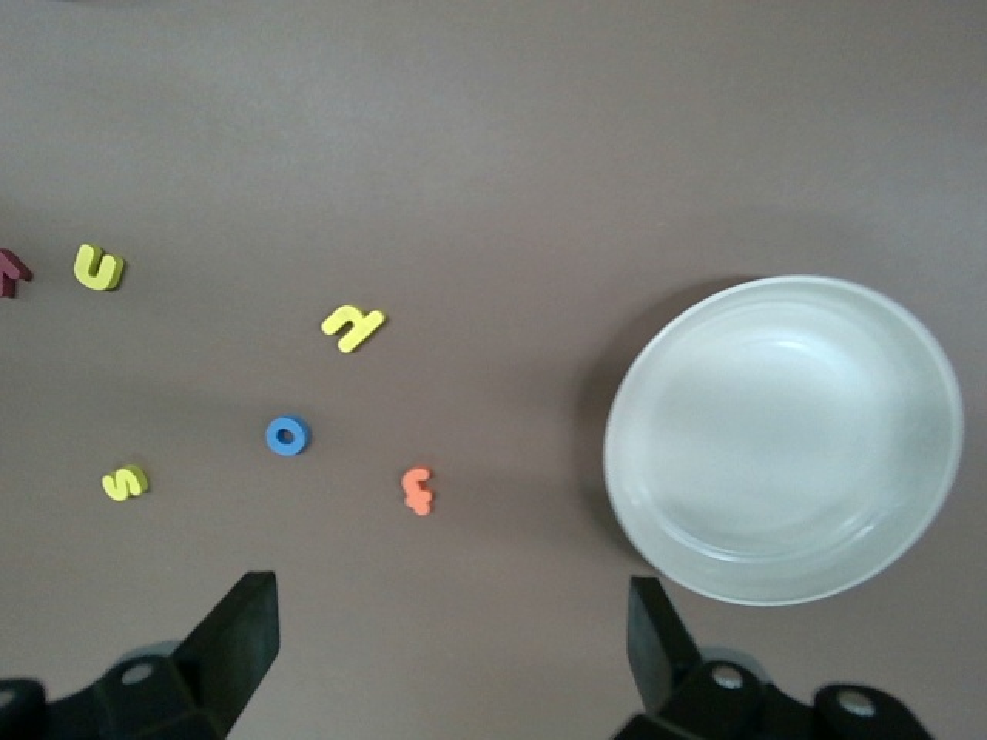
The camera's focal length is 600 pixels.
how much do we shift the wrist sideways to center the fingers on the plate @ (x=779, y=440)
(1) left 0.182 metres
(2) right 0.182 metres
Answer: (2)
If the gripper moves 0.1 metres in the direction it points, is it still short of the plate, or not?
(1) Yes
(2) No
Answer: (1)
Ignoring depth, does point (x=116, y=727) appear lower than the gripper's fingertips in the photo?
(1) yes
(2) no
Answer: (1)
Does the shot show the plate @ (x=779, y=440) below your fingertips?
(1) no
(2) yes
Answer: (1)
